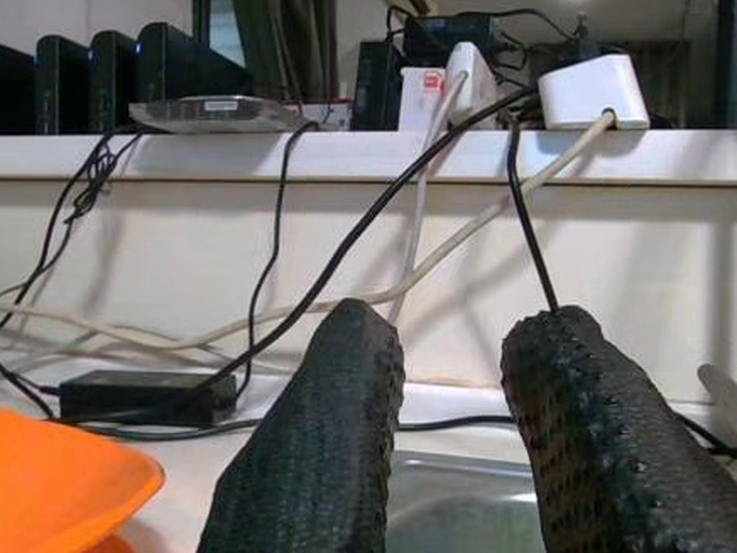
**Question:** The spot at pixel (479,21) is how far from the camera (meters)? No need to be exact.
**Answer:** 0.56 meters

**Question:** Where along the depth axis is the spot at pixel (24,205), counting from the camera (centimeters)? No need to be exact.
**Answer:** 67 centimeters

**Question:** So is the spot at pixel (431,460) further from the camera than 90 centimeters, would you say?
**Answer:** no

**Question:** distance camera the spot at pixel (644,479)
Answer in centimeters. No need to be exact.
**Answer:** 6 centimeters

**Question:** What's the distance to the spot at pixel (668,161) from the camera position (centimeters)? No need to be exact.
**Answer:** 46 centimeters

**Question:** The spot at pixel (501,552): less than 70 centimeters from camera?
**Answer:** yes

